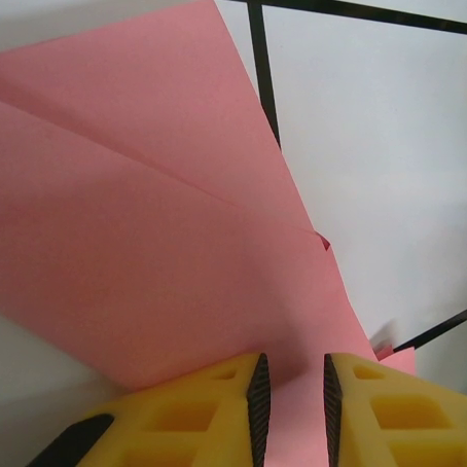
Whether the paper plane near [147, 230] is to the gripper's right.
No
